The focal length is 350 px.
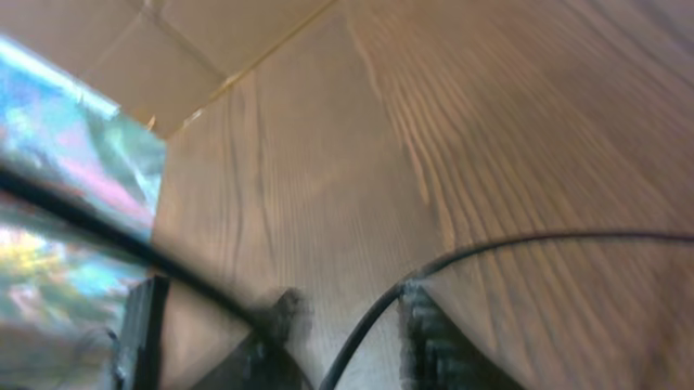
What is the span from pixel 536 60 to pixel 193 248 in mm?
480

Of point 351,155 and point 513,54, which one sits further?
point 351,155

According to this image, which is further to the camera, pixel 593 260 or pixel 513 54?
pixel 513 54

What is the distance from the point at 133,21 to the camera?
22.80 inches

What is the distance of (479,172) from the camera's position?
303 millimetres

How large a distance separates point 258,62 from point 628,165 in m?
0.60

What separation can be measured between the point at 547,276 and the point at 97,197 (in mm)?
981

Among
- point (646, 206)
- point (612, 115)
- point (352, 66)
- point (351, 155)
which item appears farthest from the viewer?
point (352, 66)

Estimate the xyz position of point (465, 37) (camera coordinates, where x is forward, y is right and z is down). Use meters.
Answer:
(0.386, 0.134, -0.172)

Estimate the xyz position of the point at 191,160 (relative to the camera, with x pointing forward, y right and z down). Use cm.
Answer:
(64.4, -27.9, -6.0)

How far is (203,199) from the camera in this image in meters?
0.55

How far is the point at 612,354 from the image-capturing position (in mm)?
202

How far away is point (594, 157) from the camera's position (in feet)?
0.84

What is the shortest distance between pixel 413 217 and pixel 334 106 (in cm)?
21.3

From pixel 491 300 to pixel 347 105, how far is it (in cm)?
29.3

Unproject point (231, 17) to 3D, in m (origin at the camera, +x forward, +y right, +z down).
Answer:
(0.607, -0.195, -0.305)

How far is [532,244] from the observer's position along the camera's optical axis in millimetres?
253

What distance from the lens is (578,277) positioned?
0.23 meters

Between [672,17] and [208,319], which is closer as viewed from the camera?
[672,17]

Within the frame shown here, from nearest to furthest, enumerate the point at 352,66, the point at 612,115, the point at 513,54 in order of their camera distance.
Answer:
the point at 612,115
the point at 513,54
the point at 352,66

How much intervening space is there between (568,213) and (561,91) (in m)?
0.11

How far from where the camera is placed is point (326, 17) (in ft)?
1.95

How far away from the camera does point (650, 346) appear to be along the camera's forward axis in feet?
0.64
